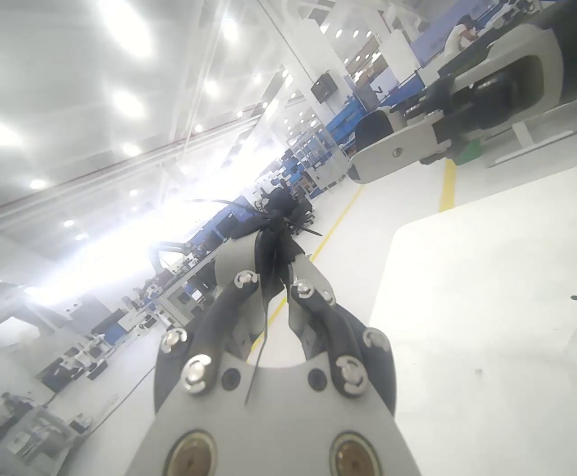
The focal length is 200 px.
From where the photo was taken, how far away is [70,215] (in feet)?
34.38

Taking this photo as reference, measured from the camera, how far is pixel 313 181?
7.04 metres

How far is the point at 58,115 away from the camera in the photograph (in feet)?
22.26

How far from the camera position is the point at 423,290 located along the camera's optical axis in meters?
0.45

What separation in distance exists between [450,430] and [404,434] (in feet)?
0.19

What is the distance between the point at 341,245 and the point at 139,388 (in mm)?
3783

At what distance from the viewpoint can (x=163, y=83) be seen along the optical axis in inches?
303.64

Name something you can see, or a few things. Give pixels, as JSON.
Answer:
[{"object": "zip tie", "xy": [266, 288]}]

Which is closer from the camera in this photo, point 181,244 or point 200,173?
point 181,244

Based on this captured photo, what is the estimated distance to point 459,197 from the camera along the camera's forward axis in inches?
68.88

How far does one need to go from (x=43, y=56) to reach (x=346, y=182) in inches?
351.53

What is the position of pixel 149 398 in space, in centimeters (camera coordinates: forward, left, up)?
(260.7, 165.4, -209.8)

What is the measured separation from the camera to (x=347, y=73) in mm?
6363

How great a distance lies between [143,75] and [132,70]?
346 mm

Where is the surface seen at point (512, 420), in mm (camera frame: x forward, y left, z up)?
(228, -267, -209)

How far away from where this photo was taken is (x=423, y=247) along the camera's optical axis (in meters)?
0.55

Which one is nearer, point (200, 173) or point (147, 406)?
point (147, 406)

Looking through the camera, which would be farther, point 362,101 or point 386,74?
point 386,74
